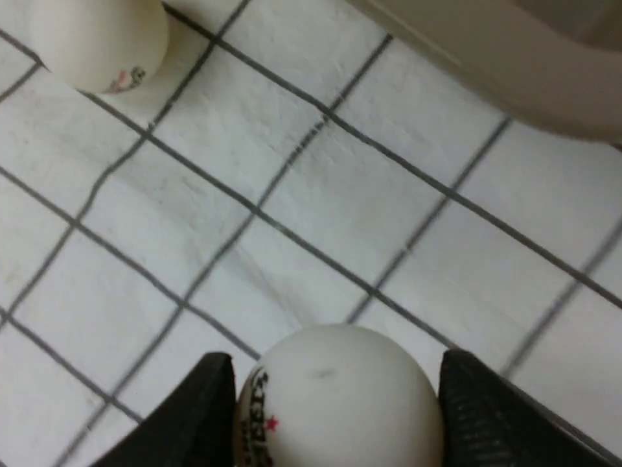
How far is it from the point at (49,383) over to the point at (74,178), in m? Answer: 0.067 m
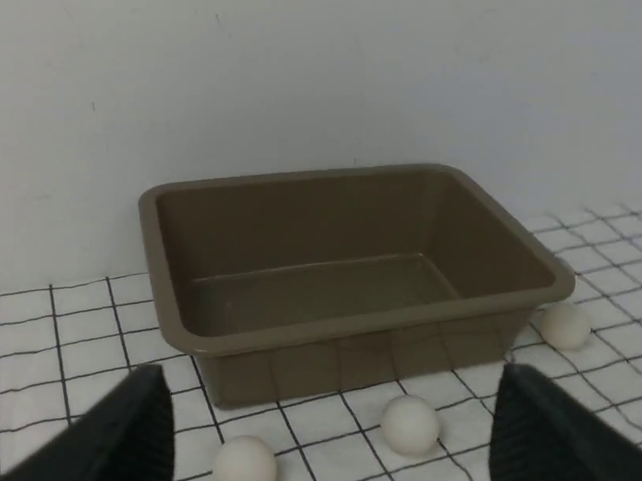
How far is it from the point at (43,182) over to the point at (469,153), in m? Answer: 0.396 m
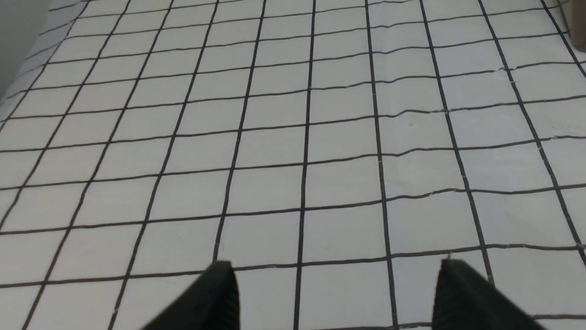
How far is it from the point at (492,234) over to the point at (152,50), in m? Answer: 0.334 m
